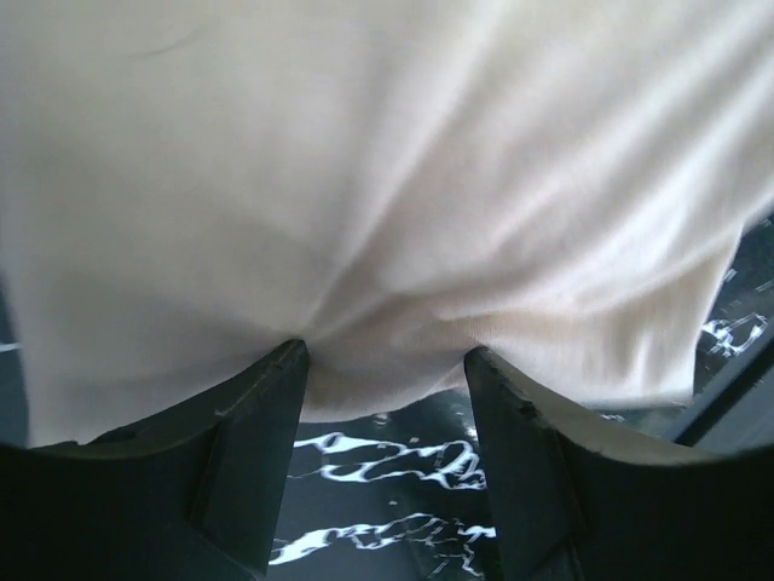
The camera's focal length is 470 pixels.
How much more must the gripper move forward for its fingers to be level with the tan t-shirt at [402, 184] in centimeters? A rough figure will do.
4 centimetres
